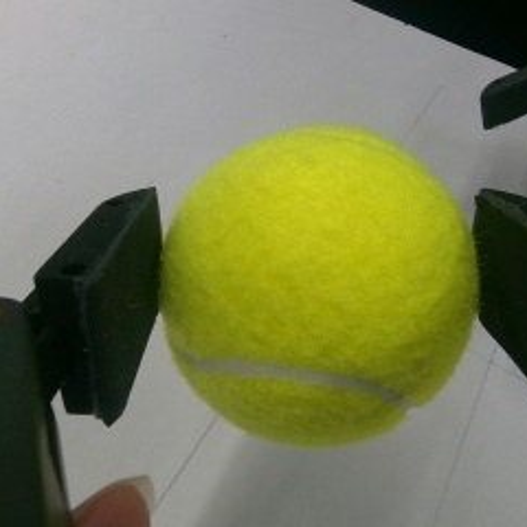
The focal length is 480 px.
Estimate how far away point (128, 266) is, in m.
0.08
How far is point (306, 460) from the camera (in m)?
0.19
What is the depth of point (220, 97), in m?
0.30
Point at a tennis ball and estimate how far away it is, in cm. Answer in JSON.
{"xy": [319, 288], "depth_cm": 6.8}
